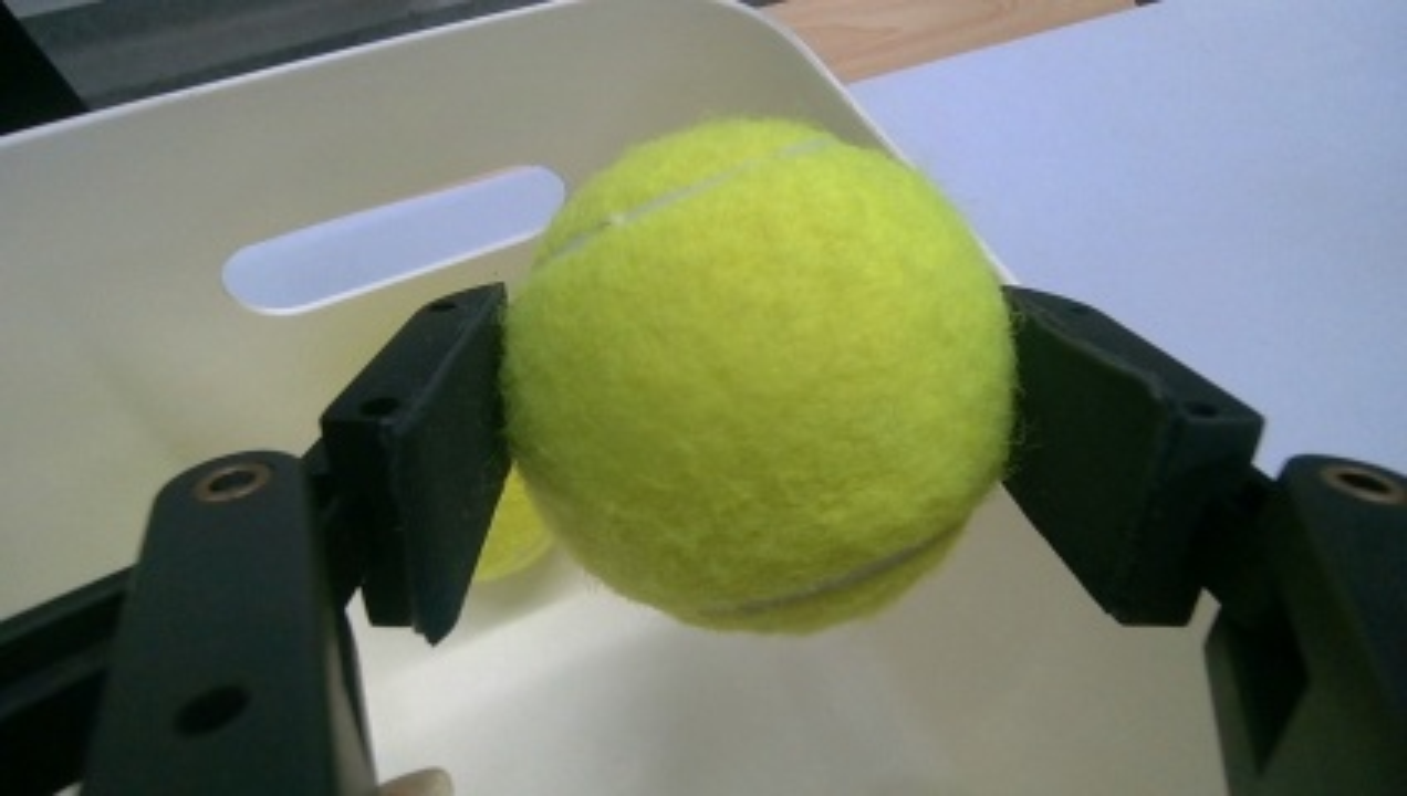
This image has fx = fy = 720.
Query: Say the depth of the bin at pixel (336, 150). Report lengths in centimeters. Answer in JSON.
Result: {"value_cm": 15.1}
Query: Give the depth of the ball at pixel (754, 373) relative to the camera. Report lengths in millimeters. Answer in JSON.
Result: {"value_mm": 83}
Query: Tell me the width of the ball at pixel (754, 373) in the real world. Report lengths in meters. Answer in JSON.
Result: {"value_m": 0.068}
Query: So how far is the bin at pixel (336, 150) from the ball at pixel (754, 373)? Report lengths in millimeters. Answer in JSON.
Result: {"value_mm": 119}
